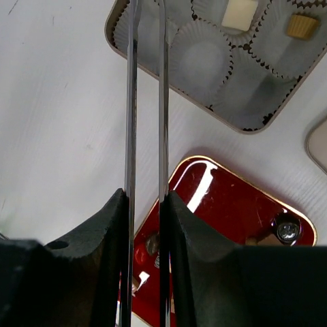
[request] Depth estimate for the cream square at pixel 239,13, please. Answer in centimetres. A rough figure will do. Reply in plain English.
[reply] That's 26 centimeters.
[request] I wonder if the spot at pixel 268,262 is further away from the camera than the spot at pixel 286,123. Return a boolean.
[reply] false
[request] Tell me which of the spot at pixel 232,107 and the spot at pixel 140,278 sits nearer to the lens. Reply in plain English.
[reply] The spot at pixel 232,107 is in front.
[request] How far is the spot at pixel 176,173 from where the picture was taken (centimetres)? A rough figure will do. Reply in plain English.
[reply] 31 centimeters.
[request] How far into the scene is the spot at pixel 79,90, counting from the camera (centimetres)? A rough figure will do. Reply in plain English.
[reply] Roughly 34 centimeters.
